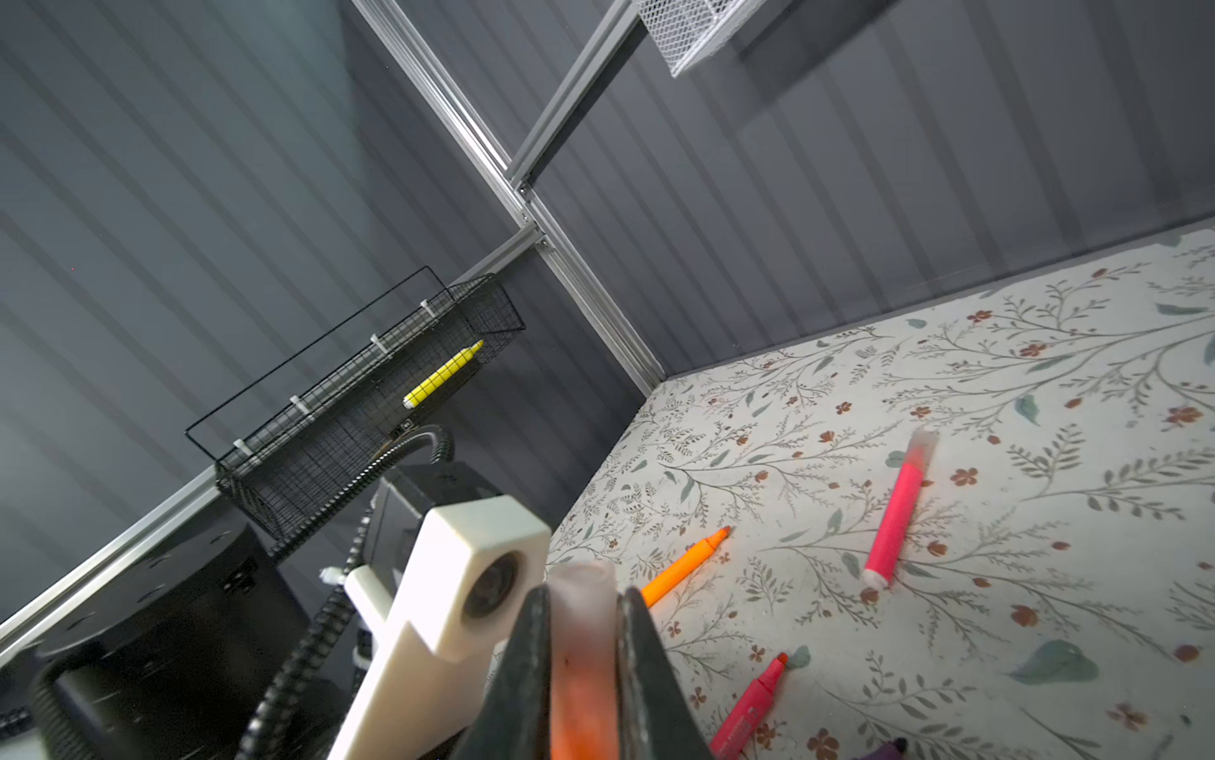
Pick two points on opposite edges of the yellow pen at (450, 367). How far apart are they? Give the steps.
Actual size: about 12.2 cm
Edge pixels: (405, 405), (483, 340)
Apparent size = sqrt((483 - 405)^2 + (405 - 340)^2) = 102 px
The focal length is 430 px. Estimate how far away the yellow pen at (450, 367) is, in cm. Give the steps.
Distance = focal length * actual size / apparent size = 430 * 12.2 / 102 = 51.4 cm
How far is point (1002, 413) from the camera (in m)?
0.325
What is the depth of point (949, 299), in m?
0.474
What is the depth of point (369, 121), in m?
0.698
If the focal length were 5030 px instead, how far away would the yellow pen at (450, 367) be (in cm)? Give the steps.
Distance = focal length * actual size / apparent size = 5030 * 12.2 / 102 = 601.6 cm
